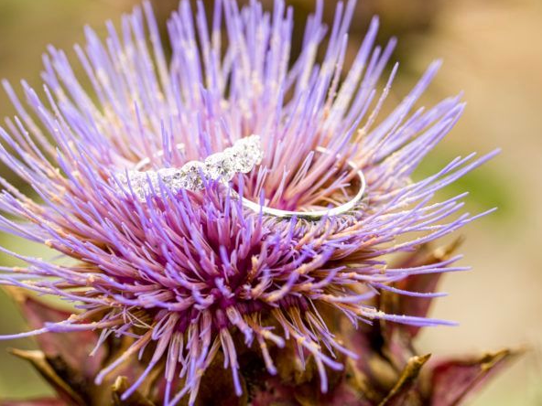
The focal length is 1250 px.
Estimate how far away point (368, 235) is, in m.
0.173
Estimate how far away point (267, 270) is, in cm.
16.9
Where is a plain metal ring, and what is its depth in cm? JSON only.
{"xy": [315, 213], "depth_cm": 17.3}
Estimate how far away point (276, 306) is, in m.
0.169
